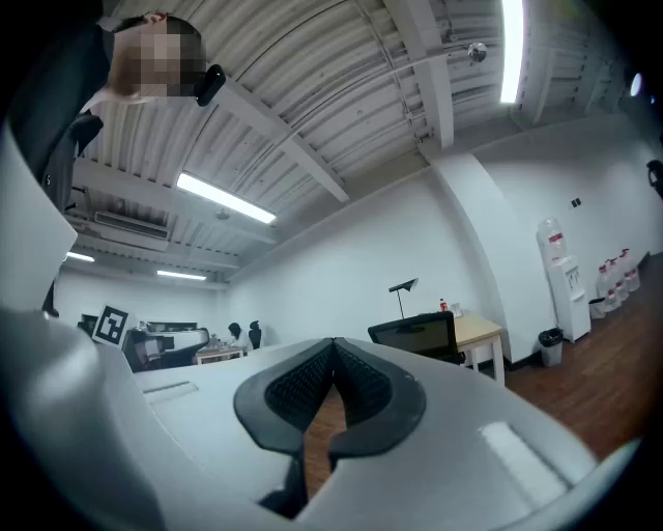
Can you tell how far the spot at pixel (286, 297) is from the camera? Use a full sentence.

The spot at pixel (286, 297) appears at a camera distance of 2.92 m.

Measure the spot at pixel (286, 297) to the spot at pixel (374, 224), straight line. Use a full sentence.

A string stretched from the spot at pixel (286, 297) to the spot at pixel (374, 224) would measure 2.09 m.

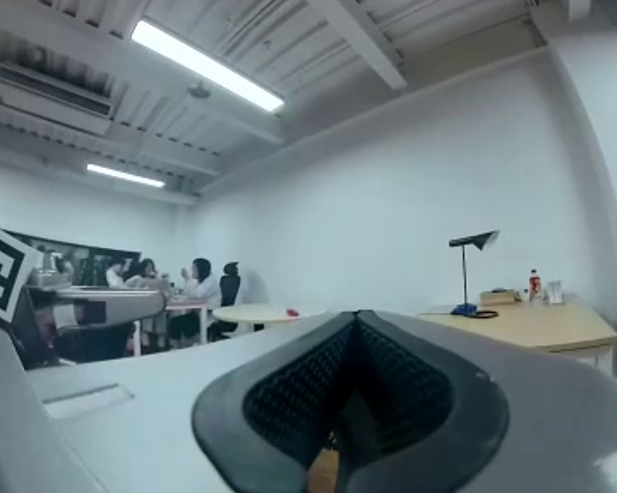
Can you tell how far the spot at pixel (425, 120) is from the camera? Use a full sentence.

The spot at pixel (425, 120) appears at a camera distance of 1.95 m.

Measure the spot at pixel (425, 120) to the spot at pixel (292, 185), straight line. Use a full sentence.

A string stretched from the spot at pixel (425, 120) to the spot at pixel (292, 185) would measure 1.77 m.

